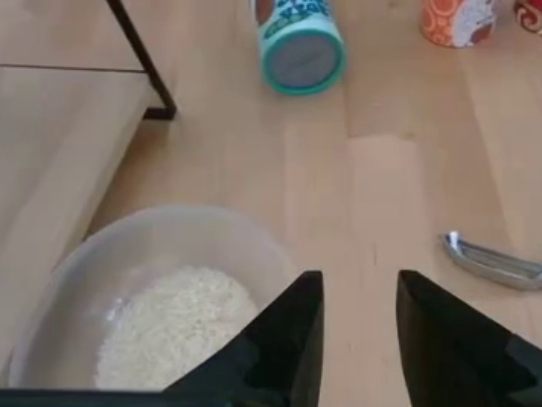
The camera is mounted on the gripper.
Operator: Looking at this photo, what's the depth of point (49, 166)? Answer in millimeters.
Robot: 340 millimeters
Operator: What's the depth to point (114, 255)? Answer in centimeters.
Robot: 30.3 centimeters
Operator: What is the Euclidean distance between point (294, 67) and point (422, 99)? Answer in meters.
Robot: 0.099 meters
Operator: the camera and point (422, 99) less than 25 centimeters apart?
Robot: no
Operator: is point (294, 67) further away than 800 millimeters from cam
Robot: no
